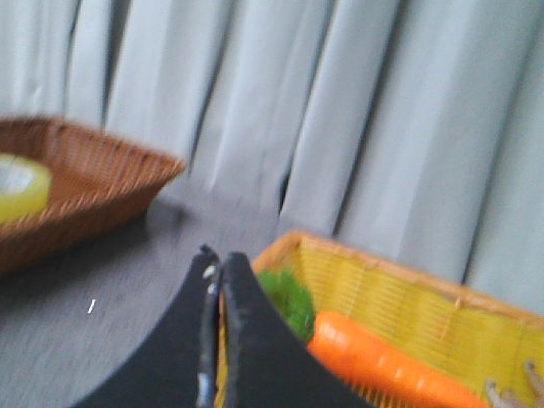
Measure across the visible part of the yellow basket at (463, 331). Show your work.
Actual span ~ 21.9 cm
Opposite edges: (259, 257), (524, 361)
Span in pixels = sqrt((524 - 259)**2 + (361 - 257)**2) = 285 px
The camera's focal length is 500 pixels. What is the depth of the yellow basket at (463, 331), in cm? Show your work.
Distance from the camera = focal length * actual span / span in pixels = 500 * 21.9 / 285 = 38.4 cm
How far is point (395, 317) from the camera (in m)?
0.43
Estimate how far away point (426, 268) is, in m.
0.63
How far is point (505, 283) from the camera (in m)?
0.60
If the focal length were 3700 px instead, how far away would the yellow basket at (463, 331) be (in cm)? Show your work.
Distance from the camera = focal length * actual span / span in pixels = 3700 * 21.9 / 285 = 284.3 cm
